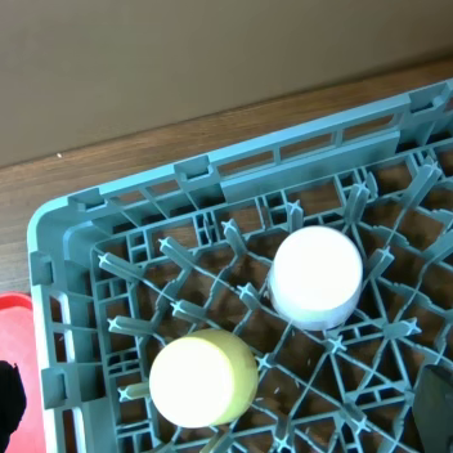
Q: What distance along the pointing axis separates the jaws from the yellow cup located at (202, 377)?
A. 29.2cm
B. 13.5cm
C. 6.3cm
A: B
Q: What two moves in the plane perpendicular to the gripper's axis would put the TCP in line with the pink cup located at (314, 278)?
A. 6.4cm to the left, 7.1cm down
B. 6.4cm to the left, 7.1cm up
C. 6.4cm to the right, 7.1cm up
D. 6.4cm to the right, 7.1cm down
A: D
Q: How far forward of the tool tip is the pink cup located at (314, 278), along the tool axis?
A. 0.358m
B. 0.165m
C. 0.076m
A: B
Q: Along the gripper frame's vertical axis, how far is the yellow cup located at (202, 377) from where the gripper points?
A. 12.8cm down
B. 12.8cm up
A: A
